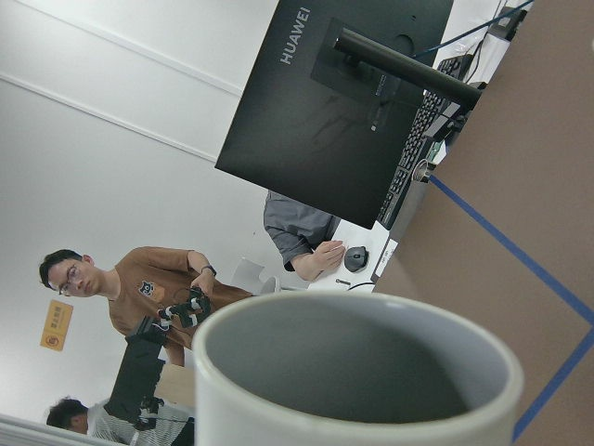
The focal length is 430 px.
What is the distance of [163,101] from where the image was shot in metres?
2.461

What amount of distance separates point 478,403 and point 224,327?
0.080m

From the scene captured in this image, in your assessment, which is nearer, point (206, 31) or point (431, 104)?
point (431, 104)

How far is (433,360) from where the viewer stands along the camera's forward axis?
14.3 cm

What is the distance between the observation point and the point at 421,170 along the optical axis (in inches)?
35.85

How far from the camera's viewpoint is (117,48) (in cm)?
233.7

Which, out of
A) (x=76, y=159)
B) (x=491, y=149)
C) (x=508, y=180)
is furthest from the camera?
(x=76, y=159)

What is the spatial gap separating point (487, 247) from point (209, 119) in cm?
222.9

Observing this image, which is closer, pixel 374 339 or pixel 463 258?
pixel 374 339

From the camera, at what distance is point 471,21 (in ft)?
3.271

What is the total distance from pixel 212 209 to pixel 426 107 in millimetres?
1968

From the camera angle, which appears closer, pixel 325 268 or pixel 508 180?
pixel 508 180

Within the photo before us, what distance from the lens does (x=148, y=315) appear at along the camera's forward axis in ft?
6.660

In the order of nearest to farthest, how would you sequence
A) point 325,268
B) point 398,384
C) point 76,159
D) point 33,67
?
1. point 398,384
2. point 325,268
3. point 33,67
4. point 76,159

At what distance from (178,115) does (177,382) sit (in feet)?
4.992

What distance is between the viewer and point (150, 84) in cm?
242.0

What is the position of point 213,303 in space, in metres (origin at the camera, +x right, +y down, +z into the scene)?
(-0.395, 0.383, 2.011)

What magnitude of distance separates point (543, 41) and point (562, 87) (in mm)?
109

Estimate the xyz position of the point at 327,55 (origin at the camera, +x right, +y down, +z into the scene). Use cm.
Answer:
(5.2, -29.7, 76.8)

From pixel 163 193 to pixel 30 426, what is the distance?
1.905 m

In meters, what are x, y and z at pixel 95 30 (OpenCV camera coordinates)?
(-1.090, -1.027, 2.299)

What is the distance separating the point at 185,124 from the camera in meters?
2.522

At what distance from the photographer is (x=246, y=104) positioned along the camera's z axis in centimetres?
74.0
